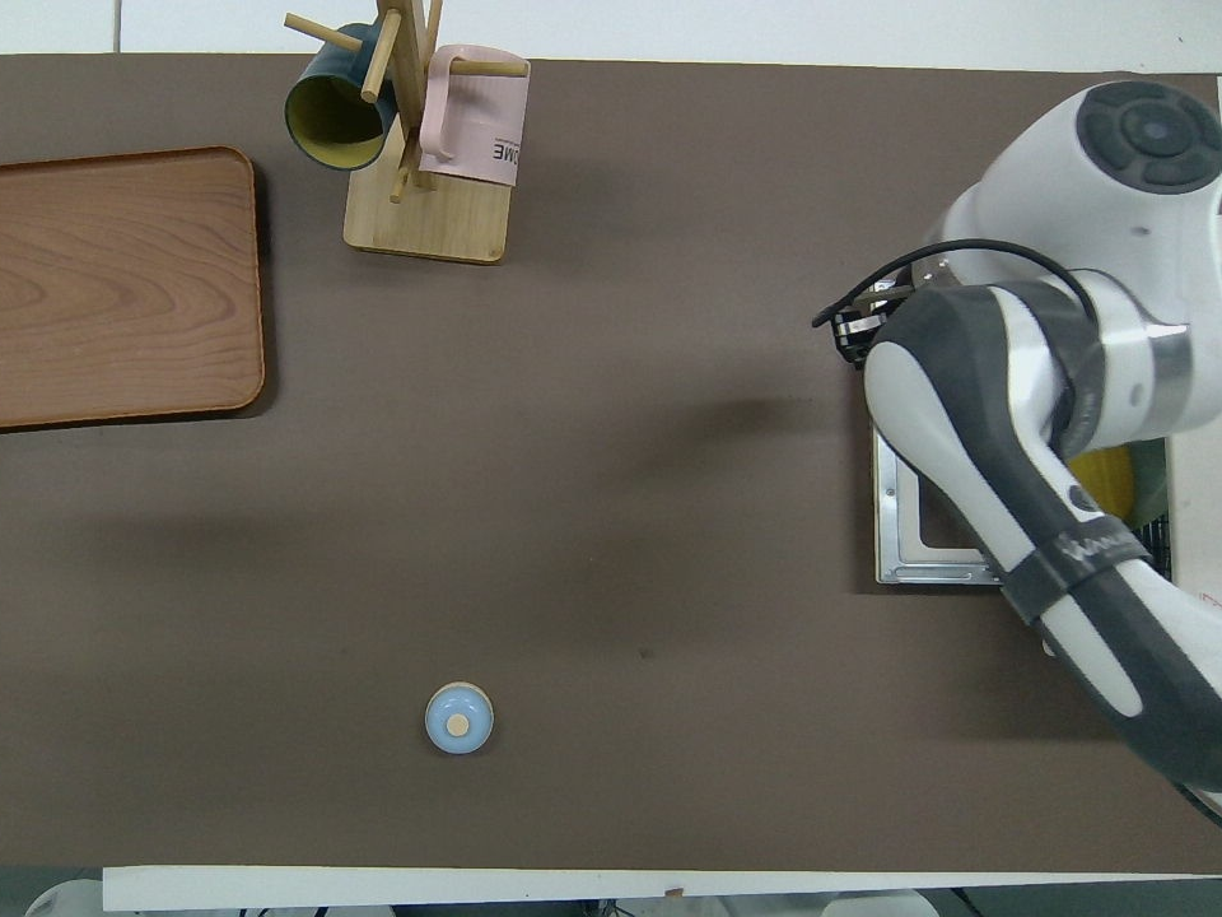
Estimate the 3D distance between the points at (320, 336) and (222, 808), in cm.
46.1
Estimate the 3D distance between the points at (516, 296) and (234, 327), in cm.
28.0
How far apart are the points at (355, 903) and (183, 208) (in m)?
0.70
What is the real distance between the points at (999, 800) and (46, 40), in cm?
120.2
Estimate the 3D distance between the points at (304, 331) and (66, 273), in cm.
24.0
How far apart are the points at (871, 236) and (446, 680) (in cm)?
61.3
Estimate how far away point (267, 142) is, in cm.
88.3
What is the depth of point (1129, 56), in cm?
88.9
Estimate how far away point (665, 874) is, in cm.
81.9
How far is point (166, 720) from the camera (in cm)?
82.7
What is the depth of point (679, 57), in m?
0.89
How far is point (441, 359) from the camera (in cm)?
86.1
